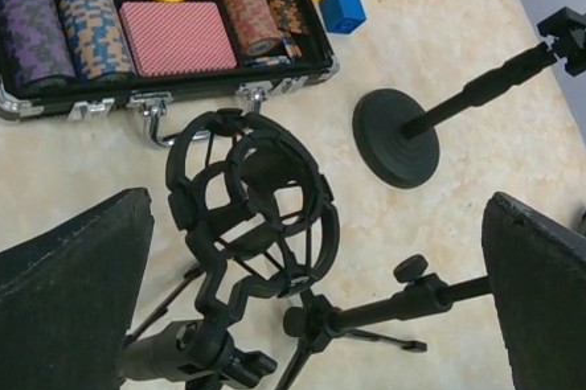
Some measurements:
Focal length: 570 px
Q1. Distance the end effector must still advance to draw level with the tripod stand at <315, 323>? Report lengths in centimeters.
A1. 8.5

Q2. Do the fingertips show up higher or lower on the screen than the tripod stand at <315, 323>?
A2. higher

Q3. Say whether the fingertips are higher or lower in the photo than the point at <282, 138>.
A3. lower

